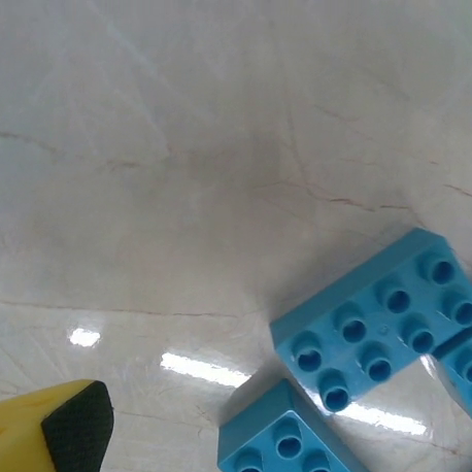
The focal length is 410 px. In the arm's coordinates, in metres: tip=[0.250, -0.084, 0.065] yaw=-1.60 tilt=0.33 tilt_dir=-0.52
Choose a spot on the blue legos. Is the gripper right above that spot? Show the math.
Blue legos: at (379, 323)
Where the gripper would land: (275, 342)
Gap right in the image ≈ 0.033 m
Gap up in the image ≈ 0.005 m
Image right, in the arm's axes = (cos(yaw), sin(yaw)) = (cos(-1.60), sin(-1.60)) = (-0.029, -1.000)
Image up, in the arm's axes = (-sin(yaw), cos(yaw)) = (1.000, -0.029)
Move = gap right × image right + gap up × image up = 0.033 × (-0.029, -1.000) + 0.005 × (1.000, -0.029) = (0.004, -0.033) m
Target = tip + move = (0.250, -0.084) + (0.004, -0.033) = (0.254, -0.117) m
Distance to move = √(0.004² + (-0.033)²) = 0.033 m
Lined up (within 0.02 m)? 0.033 ≥ 0.02, so no
